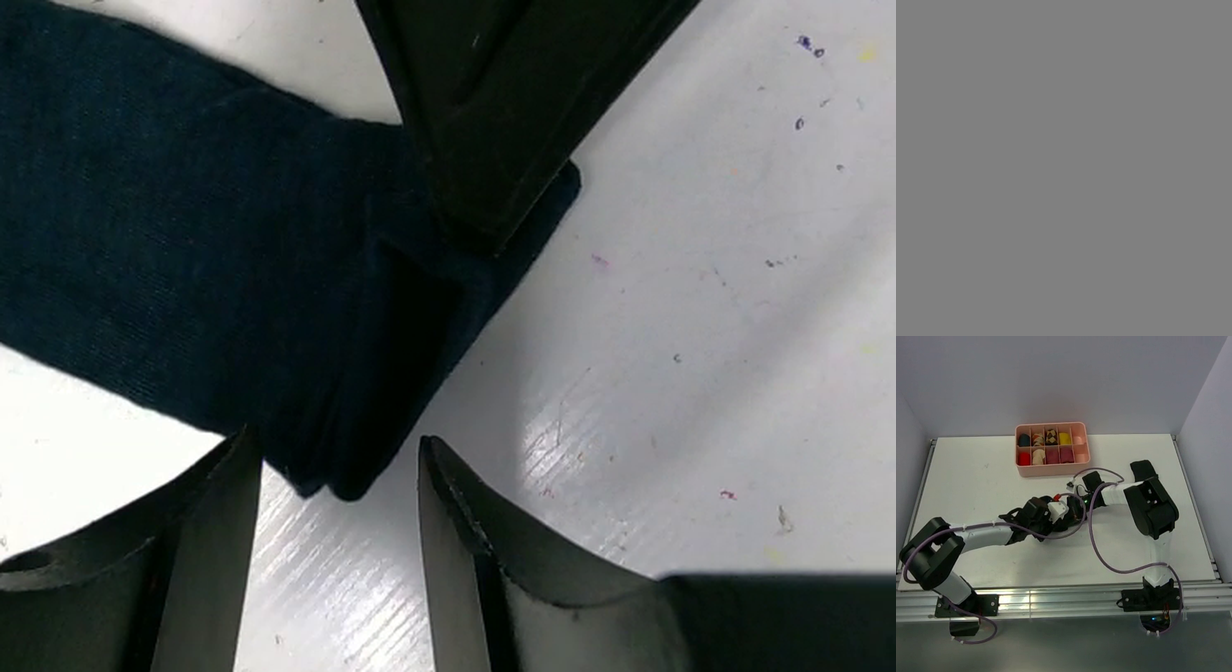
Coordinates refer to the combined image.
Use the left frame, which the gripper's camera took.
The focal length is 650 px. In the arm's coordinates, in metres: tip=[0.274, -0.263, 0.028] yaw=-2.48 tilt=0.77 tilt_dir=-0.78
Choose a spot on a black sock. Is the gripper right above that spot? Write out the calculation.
Black sock: at (120, 251)
Going straight down, the gripper lands at: (344, 442)
Offset right in the image ≈ -0.060 m
Offset up in the image ≈ 0.045 m
Image right, in the arm's axes = (cos(yaw), sin(yaw)) = (cos(-2.48), sin(-2.48)) = (-0.789, -0.614)
Image up, in the arm's axes = (-sin(yaw), cos(yaw)) = (0.614, -0.789)
Move = offset right * image right + offset up * image up = -0.060 * (-0.789, -0.614) + 0.045 * (0.614, -0.789) = (0.075, 0.001) m
Goal = tip + move = (0.274, -0.263) + (0.075, 0.001) = (0.349, -0.262) m
Distance to move = sqrt(0.075^2 + 0.001^2) = 0.075 m
Lined up (within 0.02 m)? 0.075 >= 0.02, so no
